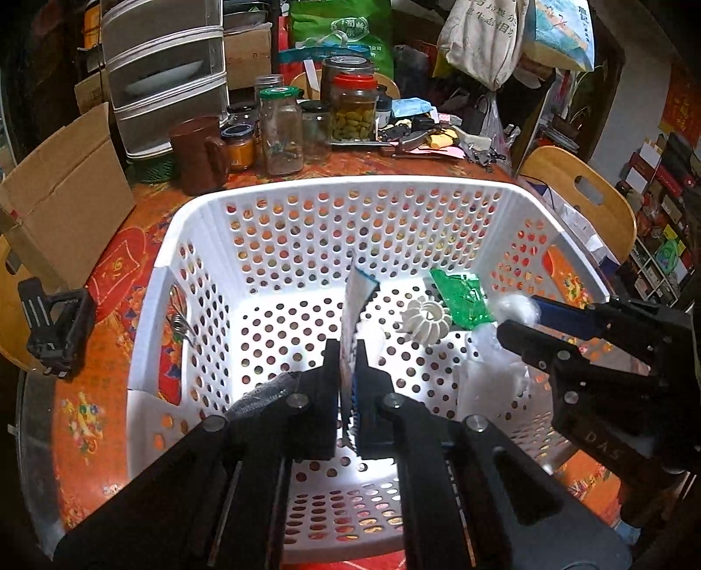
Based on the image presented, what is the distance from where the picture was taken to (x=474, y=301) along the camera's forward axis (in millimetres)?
290

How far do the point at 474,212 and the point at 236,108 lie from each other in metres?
0.479

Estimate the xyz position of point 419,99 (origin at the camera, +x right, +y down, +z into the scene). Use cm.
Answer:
(20.4, -47.5, 57.5)

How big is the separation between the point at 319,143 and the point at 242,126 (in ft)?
0.512

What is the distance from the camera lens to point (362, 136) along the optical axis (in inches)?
21.17

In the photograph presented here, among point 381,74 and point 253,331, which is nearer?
point 253,331

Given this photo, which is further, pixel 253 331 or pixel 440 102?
pixel 440 102

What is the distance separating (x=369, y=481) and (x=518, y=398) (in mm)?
160

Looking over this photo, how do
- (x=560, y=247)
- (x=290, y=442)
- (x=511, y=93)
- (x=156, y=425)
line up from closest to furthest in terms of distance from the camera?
(x=290, y=442) < (x=156, y=425) < (x=560, y=247) < (x=511, y=93)

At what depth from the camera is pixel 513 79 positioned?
2.214 ft

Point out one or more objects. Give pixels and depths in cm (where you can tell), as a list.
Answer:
- white perforated basket (307,193): 21.2 cm
- brown mug (200,154): 37.2 cm
- flat white cartoon packet (357,298)
- white ribbed ball (427,322): 24.2 cm
- black clamp (57,329)
- cardboard box (61,193)

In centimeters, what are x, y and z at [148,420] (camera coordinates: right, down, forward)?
(-9.3, 6.8, 9.2)

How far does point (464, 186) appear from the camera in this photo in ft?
0.759

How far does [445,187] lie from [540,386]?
0.709ft

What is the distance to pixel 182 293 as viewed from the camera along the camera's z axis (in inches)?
6.30

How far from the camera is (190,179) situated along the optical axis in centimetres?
40.3

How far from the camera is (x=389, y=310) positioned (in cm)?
28.4

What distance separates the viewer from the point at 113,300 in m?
0.278
